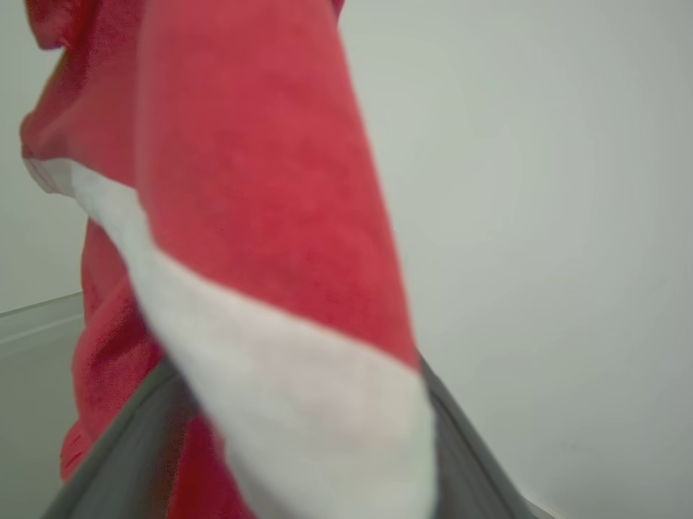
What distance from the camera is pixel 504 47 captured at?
535 millimetres

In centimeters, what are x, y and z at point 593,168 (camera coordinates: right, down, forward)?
(32.2, -11.9, 50.6)

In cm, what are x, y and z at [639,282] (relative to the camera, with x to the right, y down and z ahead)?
(38.4, 3.1, 49.8)

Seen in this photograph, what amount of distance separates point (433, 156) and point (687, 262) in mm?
361

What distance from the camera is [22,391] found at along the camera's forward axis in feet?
1.94

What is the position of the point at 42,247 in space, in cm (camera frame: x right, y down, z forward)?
(-61.3, -2.8, 63.1)

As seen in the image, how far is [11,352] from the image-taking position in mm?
630

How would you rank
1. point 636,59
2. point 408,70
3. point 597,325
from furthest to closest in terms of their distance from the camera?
1. point 408,70
2. point 597,325
3. point 636,59

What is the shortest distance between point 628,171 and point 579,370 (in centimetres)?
28.7

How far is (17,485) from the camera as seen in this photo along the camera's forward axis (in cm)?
44.9

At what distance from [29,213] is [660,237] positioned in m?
1.00

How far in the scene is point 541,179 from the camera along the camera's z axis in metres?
0.54

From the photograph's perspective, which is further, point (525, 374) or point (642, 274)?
point (525, 374)

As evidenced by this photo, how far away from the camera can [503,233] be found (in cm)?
58.1

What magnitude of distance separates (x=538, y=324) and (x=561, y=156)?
248mm

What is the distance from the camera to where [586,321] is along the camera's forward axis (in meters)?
0.54

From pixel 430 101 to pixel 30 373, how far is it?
3.080ft

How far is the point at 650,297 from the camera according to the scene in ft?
1.62

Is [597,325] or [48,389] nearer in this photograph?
[597,325]

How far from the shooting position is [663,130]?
46.0 cm

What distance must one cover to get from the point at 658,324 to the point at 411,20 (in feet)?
1.87

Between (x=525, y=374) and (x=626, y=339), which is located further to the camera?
(x=525, y=374)

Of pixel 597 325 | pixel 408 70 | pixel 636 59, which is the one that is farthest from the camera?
pixel 408 70
